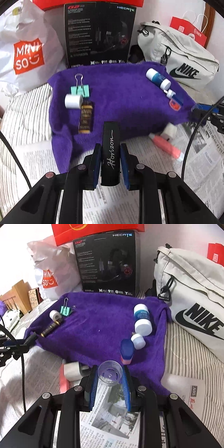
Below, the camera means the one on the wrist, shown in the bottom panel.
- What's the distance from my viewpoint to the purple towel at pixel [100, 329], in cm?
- around 24.6 centimetres
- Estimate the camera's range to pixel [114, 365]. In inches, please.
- around 5.0 inches
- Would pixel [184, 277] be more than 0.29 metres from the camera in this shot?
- no
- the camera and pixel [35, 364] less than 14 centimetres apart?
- no
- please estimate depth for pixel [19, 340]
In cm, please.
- around 16.7 centimetres
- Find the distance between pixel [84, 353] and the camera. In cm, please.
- around 20.4 centimetres
